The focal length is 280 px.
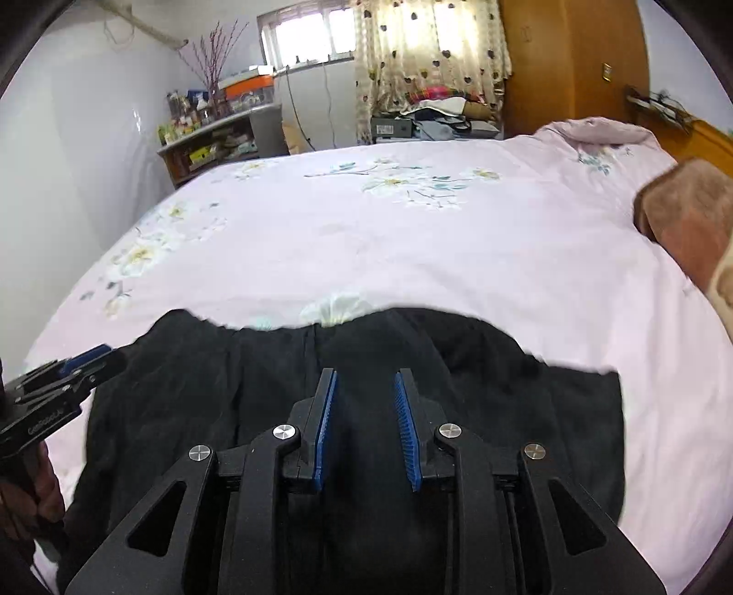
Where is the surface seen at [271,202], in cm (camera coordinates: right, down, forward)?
(-20.5, -23.3, 57.0)

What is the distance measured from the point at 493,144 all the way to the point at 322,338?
3.091 ft

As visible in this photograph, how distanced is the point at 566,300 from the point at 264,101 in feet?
5.983

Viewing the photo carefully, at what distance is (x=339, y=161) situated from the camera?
744 mm

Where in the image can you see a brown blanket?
(687, 215)

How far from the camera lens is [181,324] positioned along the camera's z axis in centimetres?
22.8

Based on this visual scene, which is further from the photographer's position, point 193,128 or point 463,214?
point 193,128

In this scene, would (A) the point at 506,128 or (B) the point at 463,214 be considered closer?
(B) the point at 463,214

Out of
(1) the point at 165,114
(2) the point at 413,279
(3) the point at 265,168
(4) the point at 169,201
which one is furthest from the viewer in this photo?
(1) the point at 165,114

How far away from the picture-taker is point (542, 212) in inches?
16.44

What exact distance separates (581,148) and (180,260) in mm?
1221

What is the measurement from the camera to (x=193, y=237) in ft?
1.651

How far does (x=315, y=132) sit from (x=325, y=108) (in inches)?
7.29

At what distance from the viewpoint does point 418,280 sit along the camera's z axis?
33.4 cm

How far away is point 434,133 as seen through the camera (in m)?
1.183

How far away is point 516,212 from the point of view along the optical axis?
426 mm

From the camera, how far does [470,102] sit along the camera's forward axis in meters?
1.117

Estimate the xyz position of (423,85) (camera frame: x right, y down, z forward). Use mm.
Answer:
(352, -1325, 1264)
